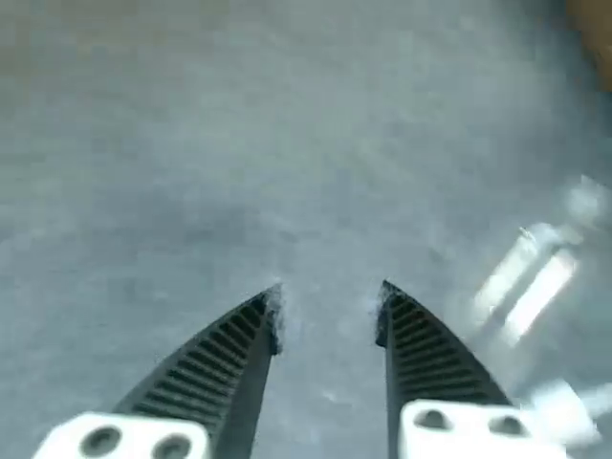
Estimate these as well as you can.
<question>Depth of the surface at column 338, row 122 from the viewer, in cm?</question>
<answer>I'd estimate 24.4 cm.</answer>
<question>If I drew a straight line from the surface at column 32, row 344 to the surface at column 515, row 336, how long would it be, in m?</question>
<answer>Around 0.308 m, point to point.</answer>
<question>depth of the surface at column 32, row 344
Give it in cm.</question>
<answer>It's roughly 30.2 cm from the lens.</answer>
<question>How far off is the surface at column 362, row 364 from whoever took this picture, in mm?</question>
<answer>Maybe 227 mm.</answer>
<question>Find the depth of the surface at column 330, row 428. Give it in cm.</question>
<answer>I'd estimate 23.0 cm.</answer>
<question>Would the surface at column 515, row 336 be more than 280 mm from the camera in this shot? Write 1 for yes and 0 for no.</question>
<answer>0</answer>
